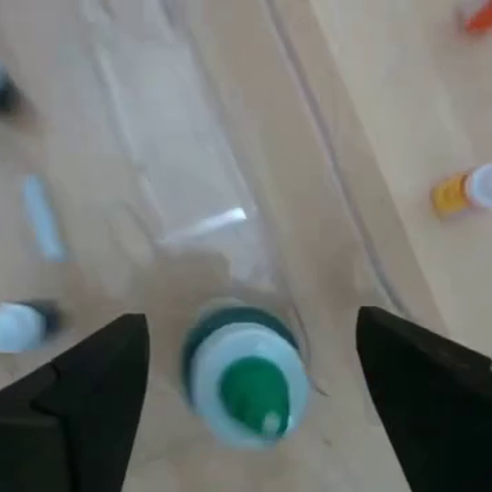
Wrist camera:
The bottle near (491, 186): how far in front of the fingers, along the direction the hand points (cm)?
In the gripper's forward direction, the gap from the tips to the bottle near (491, 186) measures 7.4 cm.
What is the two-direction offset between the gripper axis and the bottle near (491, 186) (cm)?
To line the gripper up with the bottle near (491, 186), it should move 9.8 cm to the right and 1.8 cm up.
